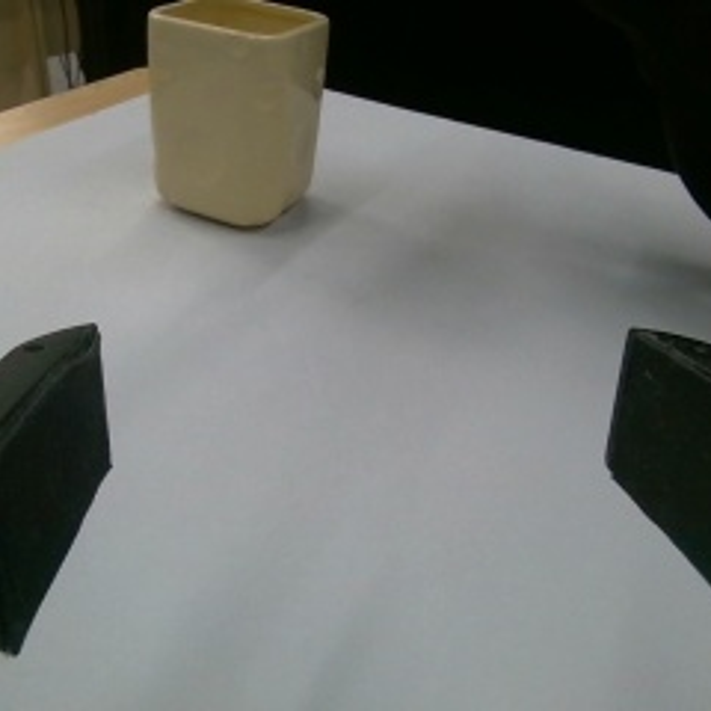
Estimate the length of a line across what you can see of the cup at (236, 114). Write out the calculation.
Physical span ~ 9.4 cm
Edge pixels: (152, 114), (318, 114)
Apparent span = 318 - 152 = 166 px
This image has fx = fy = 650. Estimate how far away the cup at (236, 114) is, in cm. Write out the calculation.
Distance = focal length * physical span / apparent span = 650 * 9.4 / 166 = 36.8 cm
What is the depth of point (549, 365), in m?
0.31
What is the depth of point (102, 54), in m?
1.34
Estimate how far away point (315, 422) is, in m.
0.27
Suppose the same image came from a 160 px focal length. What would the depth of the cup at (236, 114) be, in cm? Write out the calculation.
Distance = focal length * physical span / apparent span = 160 * 9.4 / 166 = 9.1 cm
